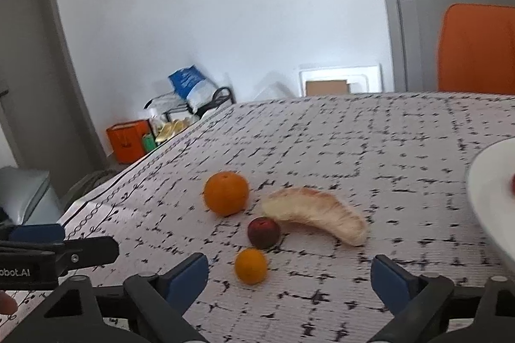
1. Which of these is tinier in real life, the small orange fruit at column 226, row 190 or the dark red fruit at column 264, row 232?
The dark red fruit.
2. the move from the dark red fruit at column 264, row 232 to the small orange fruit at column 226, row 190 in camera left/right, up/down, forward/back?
3.6 centimetres left, then 3.0 centimetres up, then 3.9 centimetres forward.
